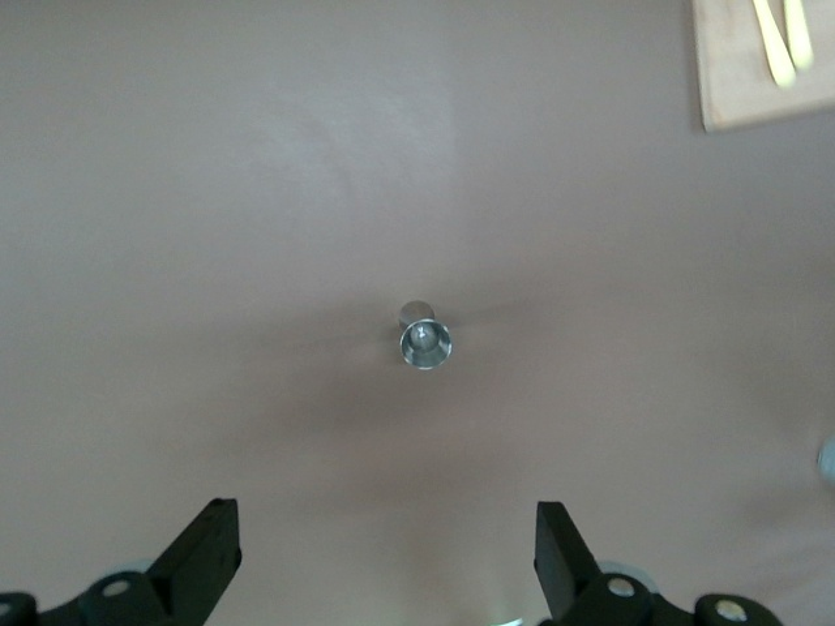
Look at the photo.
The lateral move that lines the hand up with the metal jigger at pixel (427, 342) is 1.5cm right.
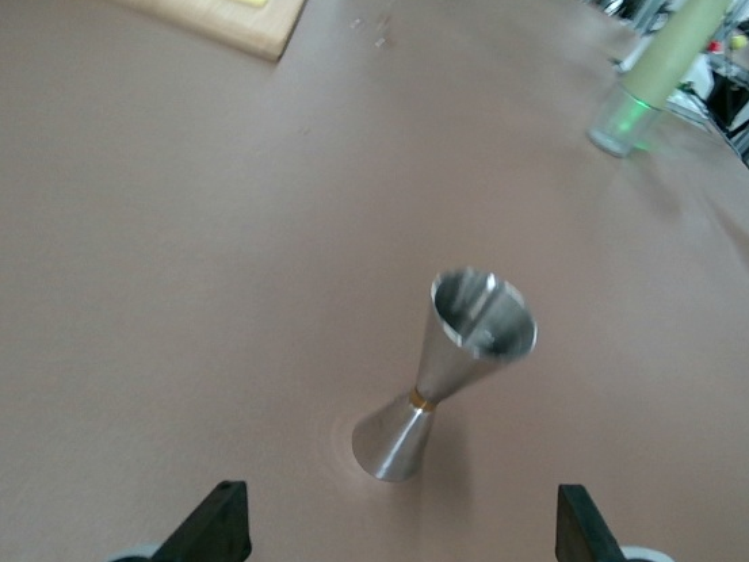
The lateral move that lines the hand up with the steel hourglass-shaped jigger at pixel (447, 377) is 1.4cm right.
